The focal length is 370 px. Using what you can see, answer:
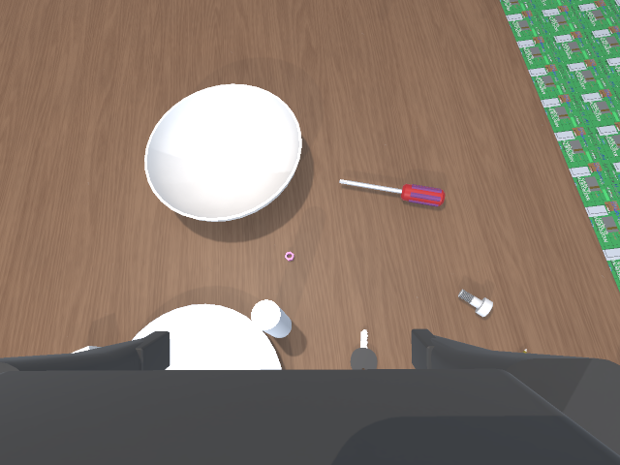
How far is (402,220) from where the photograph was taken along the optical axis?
0.44m

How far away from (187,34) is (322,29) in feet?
0.71

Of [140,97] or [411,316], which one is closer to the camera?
[411,316]

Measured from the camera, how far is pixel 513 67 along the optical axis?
0.51 meters

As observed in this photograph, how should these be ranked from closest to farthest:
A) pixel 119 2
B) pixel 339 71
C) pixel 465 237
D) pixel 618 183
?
pixel 465 237, pixel 339 71, pixel 119 2, pixel 618 183

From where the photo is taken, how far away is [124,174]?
0.50 metres

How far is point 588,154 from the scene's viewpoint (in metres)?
1.45

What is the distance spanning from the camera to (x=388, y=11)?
56.9cm

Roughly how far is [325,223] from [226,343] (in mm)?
180

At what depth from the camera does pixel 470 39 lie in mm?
536

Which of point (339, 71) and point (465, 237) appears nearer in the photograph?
point (465, 237)

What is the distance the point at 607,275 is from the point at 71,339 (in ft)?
2.00

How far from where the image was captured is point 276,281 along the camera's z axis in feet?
1.41

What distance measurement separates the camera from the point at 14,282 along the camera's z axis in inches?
17.92

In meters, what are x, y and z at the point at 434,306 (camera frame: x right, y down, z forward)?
(0.137, 0.082, 0.404)

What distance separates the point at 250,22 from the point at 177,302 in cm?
45.0

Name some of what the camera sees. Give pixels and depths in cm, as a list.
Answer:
- bowl (223, 152): 49.5 cm
- bolt (478, 303): 38.7 cm
- cylinder (271, 319): 33.2 cm
- key (363, 355): 38.8 cm
- screwdriver (409, 193): 43.4 cm

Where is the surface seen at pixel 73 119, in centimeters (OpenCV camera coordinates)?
(-35.1, -16.7, 54.2)
